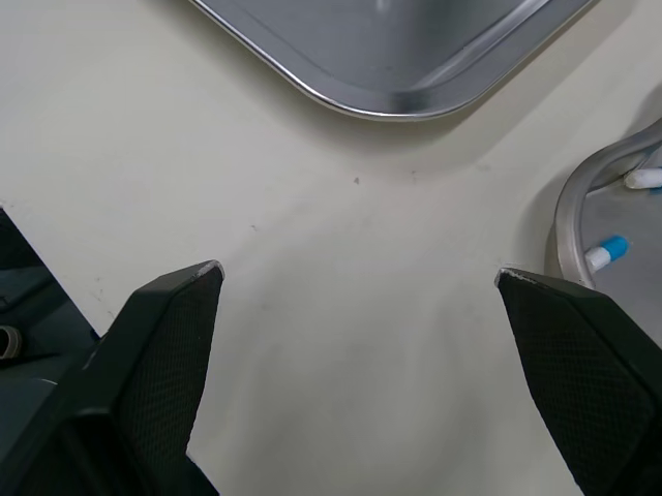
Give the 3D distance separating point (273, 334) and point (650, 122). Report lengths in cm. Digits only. 17.4
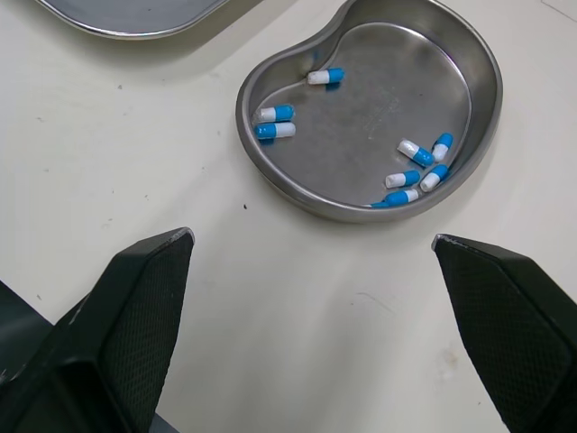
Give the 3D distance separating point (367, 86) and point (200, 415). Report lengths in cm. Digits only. 18.8
